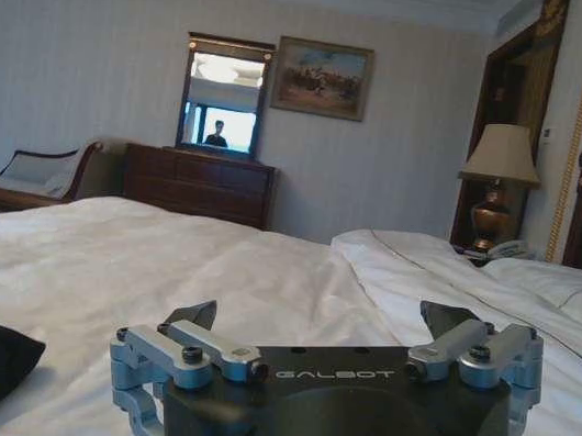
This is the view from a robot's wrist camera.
Given 3 m, is point column 254, row 257 nearer the camera than that?
A) Yes
B) No
Answer: A)
what depth is point column 129, row 224 at
A) 1.30 m
B) 0.67 m
Answer: A)
Find the distance between point column 254, row 257 and point column 388, row 327.
A) 0.80 m
B) 0.46 m
C) 0.26 m
D) 0.15 m
Answer: B)
What's the z-distance of point column 303, row 338 from the camera?
A) 0.34 m
B) 1.37 m
C) 0.69 m
D) 0.17 m
Answer: C)
How much distance separates the camera from point column 555, row 93?
A) 1.09 m
B) 2.35 m
C) 0.24 m
D) 0.51 m
Answer: B)
Can you measure point column 555, row 93 to point column 129, row 224?
A) 3.68 m
B) 2.35 m
Answer: B)
